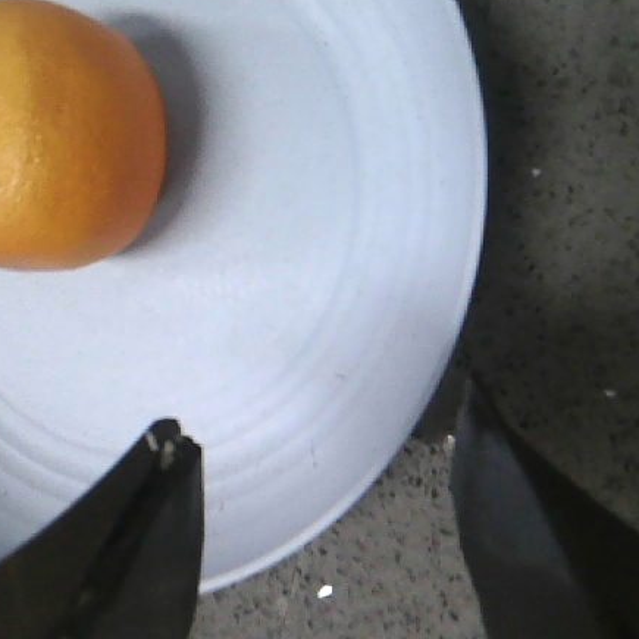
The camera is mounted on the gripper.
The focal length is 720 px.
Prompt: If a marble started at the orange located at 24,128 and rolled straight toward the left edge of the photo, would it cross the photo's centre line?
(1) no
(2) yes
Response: 1

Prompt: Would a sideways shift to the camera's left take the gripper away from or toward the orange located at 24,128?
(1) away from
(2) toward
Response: 2

